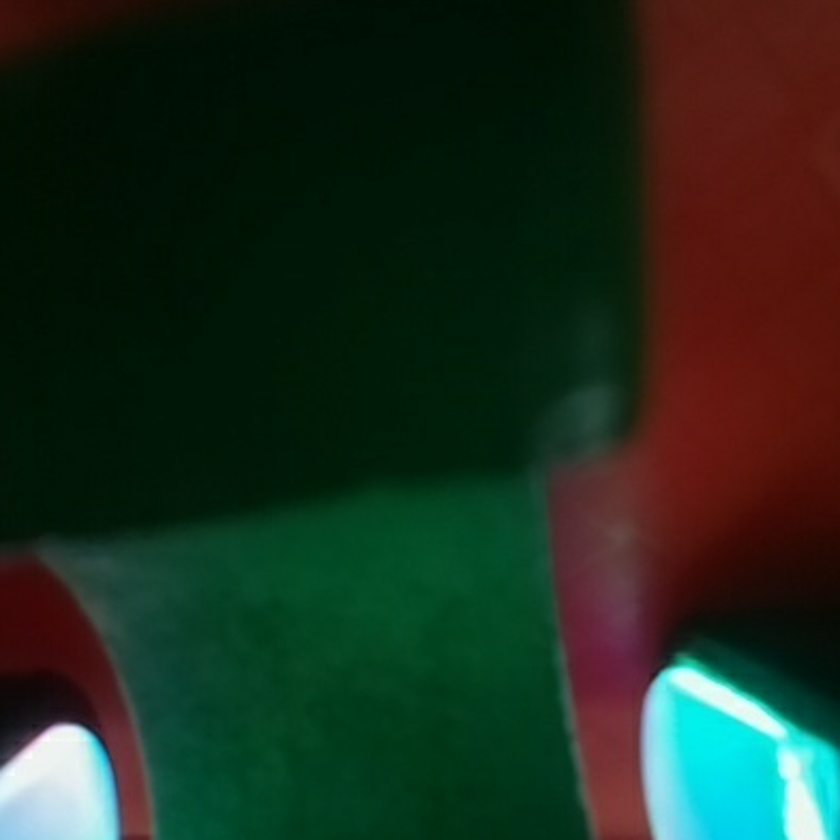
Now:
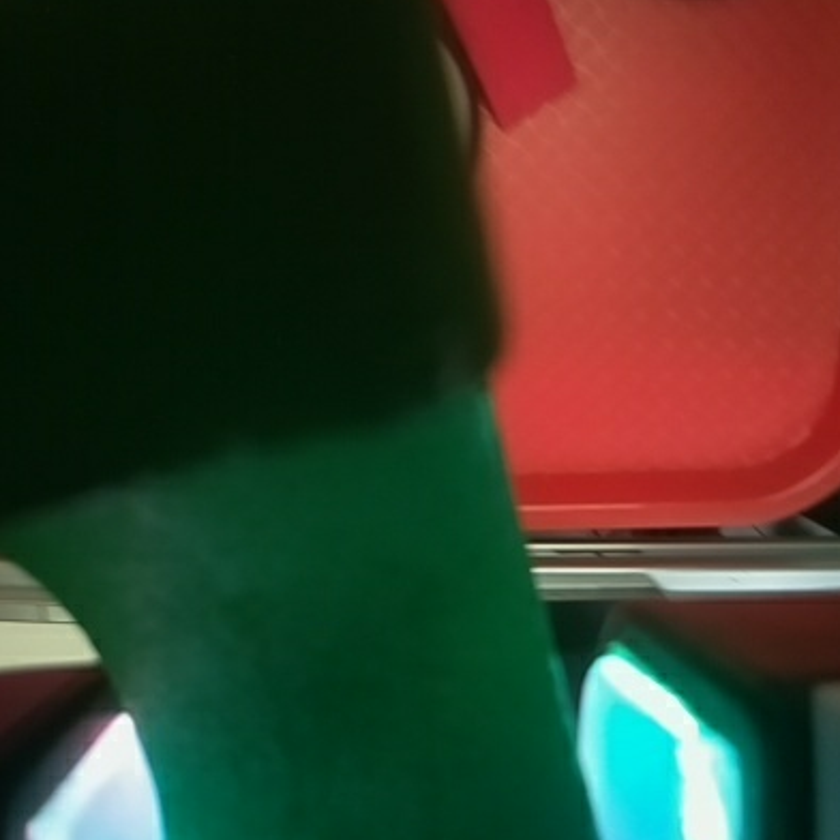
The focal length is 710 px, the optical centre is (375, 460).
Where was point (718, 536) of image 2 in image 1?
out of view
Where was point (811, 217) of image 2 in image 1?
out of view
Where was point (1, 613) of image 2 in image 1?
out of view
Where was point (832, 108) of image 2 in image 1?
out of view
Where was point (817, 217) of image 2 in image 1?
out of view
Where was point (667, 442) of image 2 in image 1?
out of view
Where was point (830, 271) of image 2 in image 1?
out of view
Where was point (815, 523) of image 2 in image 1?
out of view
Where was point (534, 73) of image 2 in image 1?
out of view
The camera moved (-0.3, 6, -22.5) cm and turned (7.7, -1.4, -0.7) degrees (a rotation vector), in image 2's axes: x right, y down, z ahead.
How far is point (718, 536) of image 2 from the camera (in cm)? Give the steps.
In image 1: out of view, so can't triangulate
Depth by eye ≈ 28.7 cm
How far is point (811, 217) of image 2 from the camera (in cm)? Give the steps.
In image 1: out of view, so can't triangulate
Depth by eye ≈ 25.4 cm
